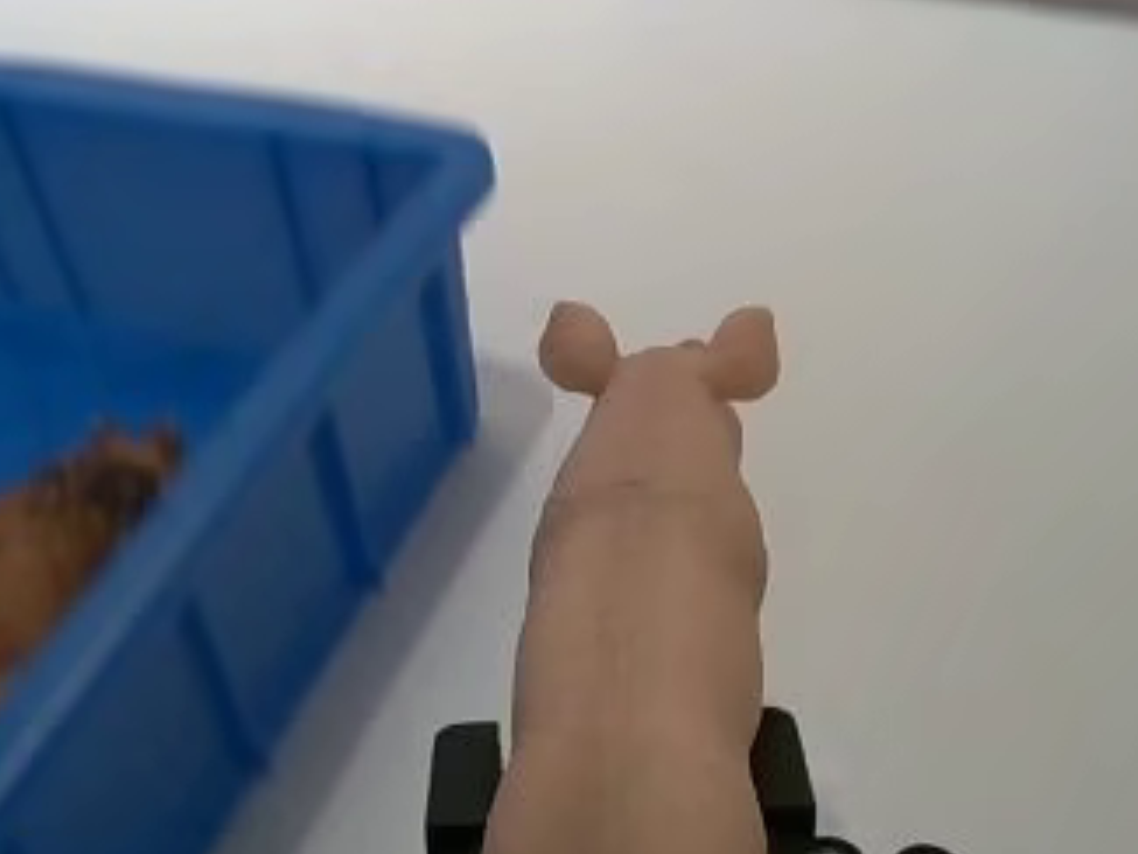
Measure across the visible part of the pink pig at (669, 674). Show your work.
True size: about 2.7 cm
Opposite edges: (516, 671), (761, 676)
Apparent size = sqrt((761 - 516)^2 + (676 - 671)^2) = 245 px
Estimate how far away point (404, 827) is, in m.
0.25
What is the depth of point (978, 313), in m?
0.35
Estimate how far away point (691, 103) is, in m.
0.43
